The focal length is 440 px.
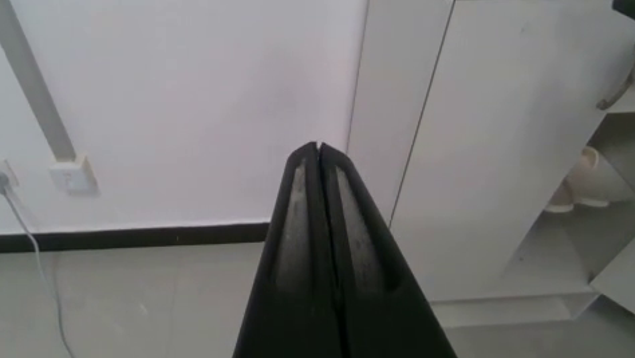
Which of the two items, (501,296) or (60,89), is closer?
(60,89)

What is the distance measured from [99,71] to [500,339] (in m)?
0.910

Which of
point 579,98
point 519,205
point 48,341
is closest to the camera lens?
point 579,98

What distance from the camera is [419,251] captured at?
2.225 ft

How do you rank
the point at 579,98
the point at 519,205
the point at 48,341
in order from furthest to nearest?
the point at 48,341
the point at 519,205
the point at 579,98

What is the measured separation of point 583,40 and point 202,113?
0.536 meters

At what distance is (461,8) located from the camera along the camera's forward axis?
391mm

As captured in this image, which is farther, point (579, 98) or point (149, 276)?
point (149, 276)

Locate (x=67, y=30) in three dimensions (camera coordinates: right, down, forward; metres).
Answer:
(-0.361, -0.215, 0.591)

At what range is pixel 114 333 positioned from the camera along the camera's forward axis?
0.817 m

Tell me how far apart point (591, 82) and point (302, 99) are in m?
0.408

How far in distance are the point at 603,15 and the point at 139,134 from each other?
660mm

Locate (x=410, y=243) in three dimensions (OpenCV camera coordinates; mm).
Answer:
(135, 96, 654)

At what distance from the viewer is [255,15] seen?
0.627 metres

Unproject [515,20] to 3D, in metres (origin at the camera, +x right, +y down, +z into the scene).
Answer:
(0.180, -0.145, 0.412)

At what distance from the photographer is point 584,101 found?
0.502 meters

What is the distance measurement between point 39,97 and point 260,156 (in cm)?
37.8

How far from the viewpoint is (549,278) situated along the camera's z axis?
872 mm

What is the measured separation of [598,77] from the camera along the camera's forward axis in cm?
48.1

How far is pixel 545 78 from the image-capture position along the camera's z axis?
0.468m

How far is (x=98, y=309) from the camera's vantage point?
83.9 cm

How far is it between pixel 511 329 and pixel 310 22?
745mm

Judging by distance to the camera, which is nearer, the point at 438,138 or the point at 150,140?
the point at 438,138
